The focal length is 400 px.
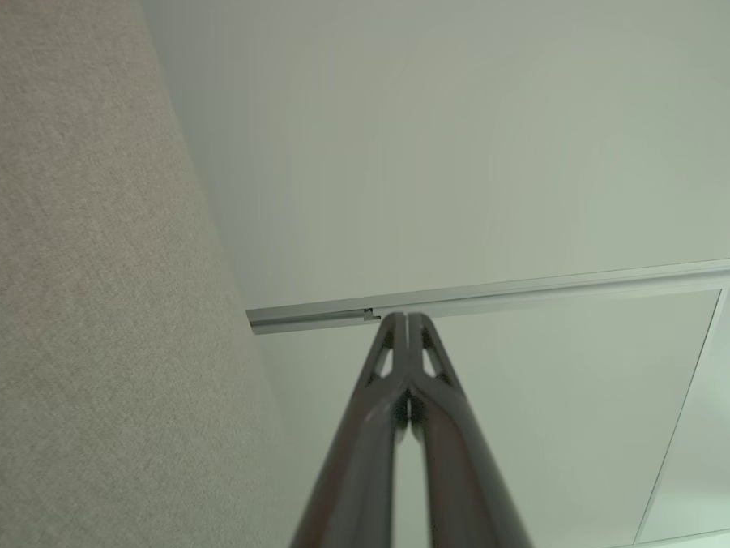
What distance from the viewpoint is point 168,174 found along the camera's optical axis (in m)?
0.32

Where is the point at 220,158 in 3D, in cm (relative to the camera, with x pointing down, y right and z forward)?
(-18.0, -22.3, 66.3)

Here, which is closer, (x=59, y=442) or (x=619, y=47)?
(x=59, y=442)

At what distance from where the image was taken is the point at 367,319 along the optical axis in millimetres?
789

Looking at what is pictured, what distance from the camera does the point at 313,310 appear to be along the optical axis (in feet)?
2.60

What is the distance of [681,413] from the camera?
32.85 inches

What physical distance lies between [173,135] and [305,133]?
1.072ft

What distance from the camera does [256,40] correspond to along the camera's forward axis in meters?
0.59

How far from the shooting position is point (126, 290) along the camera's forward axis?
9.83 inches

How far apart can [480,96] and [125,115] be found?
0.50m

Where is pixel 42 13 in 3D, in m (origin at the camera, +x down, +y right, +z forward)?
(-0.132, -0.163, 0.218)

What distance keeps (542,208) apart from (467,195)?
14.0 cm

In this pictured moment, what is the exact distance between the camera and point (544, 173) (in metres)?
0.66

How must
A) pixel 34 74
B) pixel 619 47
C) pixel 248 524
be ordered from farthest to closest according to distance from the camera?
pixel 619 47 → pixel 248 524 → pixel 34 74

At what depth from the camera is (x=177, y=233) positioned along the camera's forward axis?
12.57 inches

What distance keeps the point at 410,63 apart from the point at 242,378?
1.619 ft

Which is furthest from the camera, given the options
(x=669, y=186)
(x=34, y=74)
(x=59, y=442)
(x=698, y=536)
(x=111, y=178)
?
(x=698, y=536)

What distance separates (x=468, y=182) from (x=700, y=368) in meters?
0.68

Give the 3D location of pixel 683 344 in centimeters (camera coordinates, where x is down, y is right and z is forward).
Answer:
(15.1, 68.3, 76.1)

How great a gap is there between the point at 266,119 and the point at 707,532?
1637 mm

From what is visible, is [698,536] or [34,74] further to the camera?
[698,536]

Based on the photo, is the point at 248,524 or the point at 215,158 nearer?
the point at 248,524

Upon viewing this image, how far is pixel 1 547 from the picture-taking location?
15.4 centimetres
